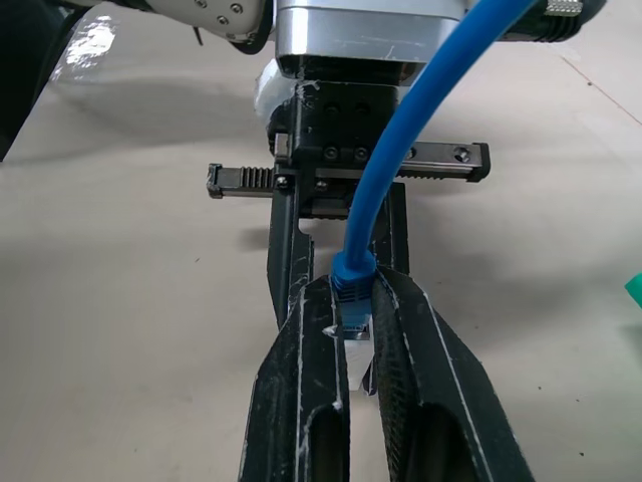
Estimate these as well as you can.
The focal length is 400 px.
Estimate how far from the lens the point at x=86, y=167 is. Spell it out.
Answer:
Two hundred ten millimetres.
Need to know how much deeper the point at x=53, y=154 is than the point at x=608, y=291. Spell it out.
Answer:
Fifty-two millimetres.
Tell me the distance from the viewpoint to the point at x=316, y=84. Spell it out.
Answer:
One hundred sixteen millimetres.
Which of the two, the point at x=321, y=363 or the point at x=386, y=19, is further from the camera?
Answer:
The point at x=386, y=19.
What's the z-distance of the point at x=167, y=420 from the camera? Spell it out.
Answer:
One hundred twenty-nine millimetres.
